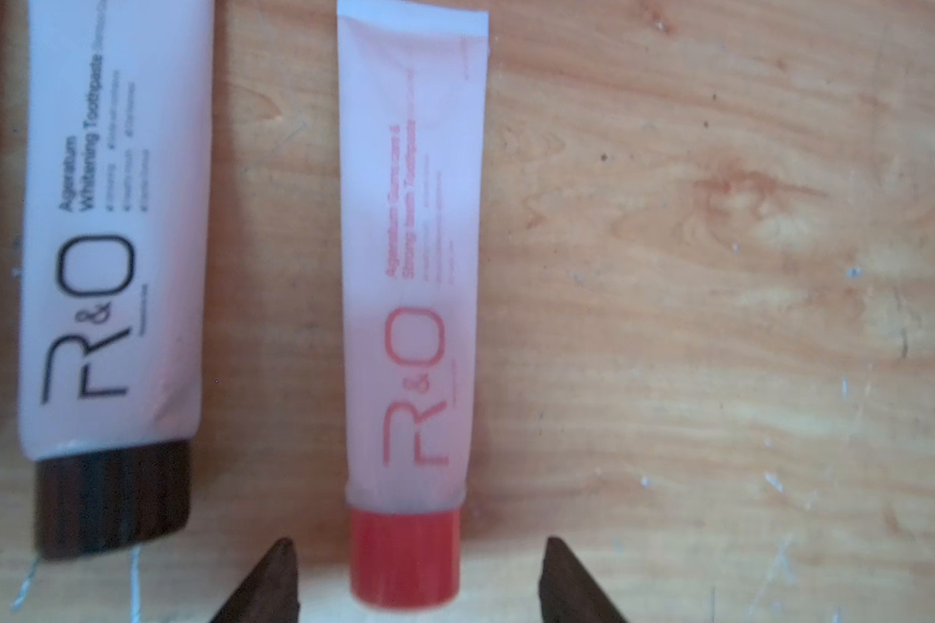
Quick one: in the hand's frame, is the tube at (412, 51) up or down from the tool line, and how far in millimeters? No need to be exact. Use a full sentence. Measured in the wrist cam image, the tube at (412, 51)'s vertical distance from the end effector's aim line is 103mm up.
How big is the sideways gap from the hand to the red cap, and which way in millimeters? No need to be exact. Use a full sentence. Centering the tool tip on the red cap calls for a sideways translation of 2mm to the left.
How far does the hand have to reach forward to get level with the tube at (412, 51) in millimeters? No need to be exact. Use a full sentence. The tube at (412, 51) lies ahead of the gripper tips, along the gripper axis, by 88mm.
